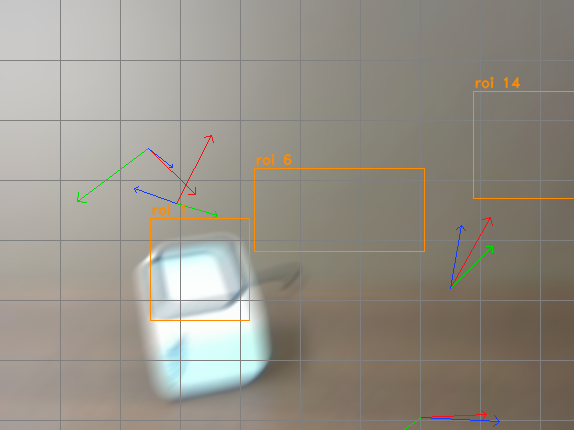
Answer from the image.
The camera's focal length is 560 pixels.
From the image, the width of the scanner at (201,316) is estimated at 8.9 cm.
